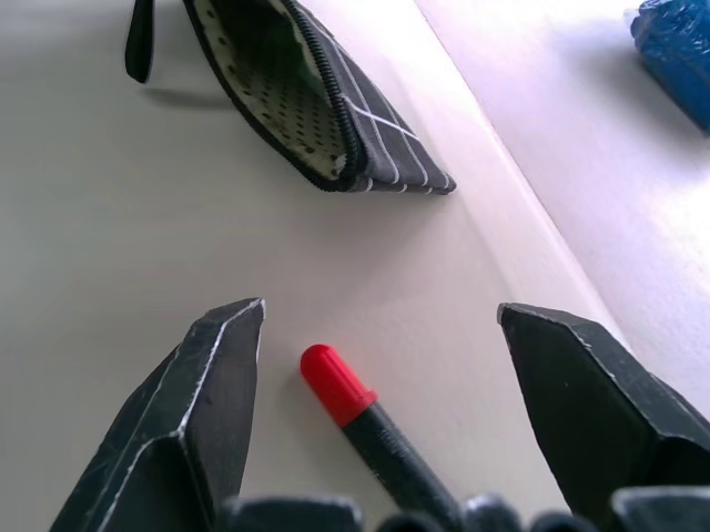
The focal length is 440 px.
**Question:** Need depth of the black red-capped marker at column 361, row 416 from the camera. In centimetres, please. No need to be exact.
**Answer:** 17 cm

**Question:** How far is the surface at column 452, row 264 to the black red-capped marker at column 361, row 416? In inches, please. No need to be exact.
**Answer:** 4 in

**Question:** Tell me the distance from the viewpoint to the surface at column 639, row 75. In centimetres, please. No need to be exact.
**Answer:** 36 cm

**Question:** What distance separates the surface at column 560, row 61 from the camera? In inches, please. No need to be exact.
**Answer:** 14 in

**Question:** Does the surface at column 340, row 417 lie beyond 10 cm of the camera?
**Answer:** yep

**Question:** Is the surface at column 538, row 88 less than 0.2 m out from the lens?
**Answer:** nope

